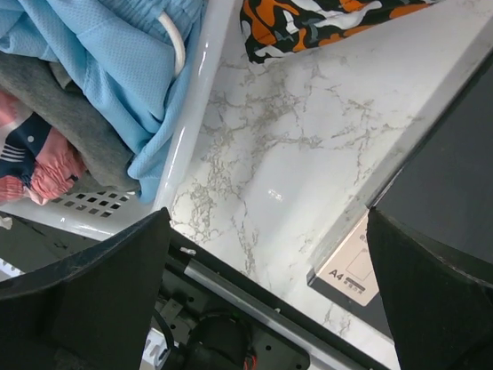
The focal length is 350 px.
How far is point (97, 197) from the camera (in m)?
0.29
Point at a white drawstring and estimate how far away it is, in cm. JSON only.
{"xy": [173, 38], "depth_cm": 21.1}
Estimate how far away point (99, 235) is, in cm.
26.2
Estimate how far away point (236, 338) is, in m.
0.35
